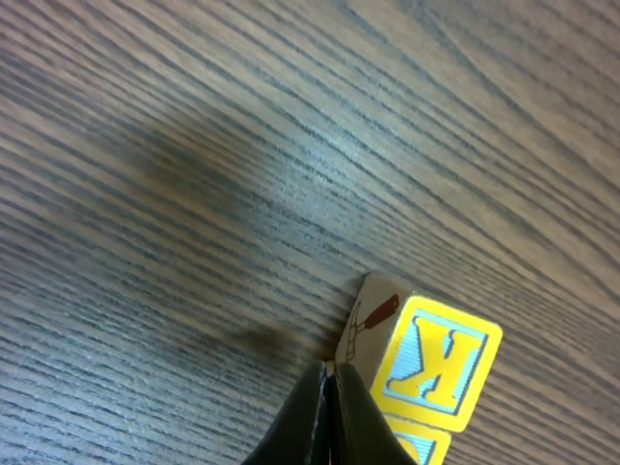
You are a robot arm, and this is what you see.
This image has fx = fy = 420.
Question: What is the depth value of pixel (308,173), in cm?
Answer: 12.2 cm.

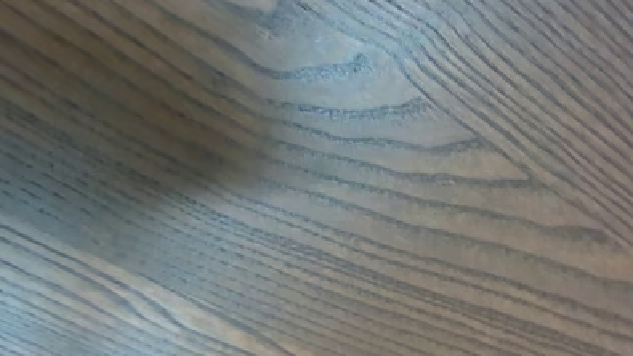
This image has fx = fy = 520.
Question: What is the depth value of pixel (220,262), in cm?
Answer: 21.6 cm.

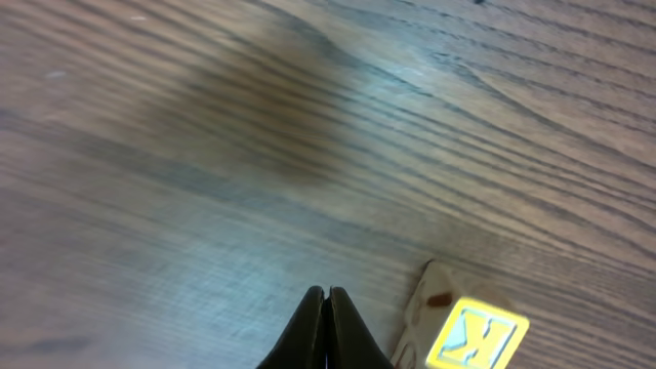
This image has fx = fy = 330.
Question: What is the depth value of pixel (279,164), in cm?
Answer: 13.3 cm.

